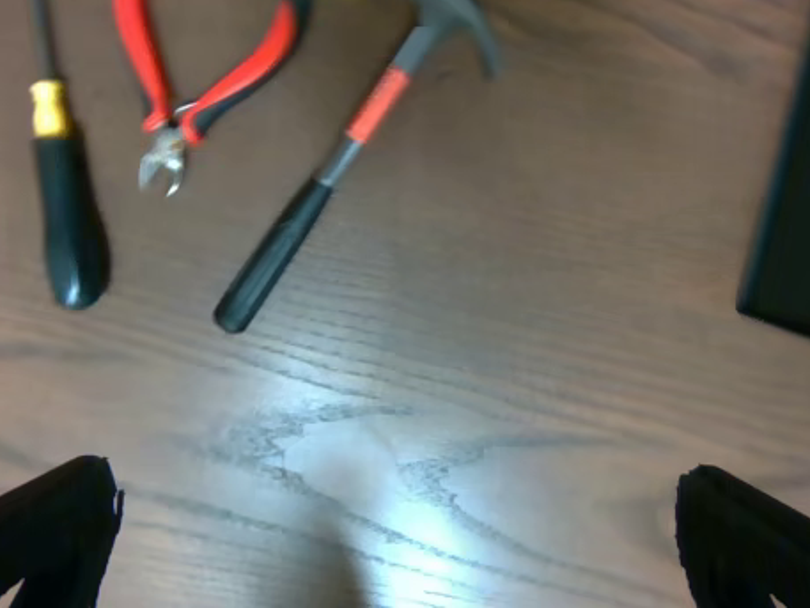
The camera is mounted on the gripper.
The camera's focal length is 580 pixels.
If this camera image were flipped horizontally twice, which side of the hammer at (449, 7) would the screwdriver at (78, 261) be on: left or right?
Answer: Left.
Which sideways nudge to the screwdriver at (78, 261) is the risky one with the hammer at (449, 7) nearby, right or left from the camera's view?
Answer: Right.
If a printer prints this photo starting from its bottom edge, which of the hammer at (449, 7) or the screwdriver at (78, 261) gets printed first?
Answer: The screwdriver.
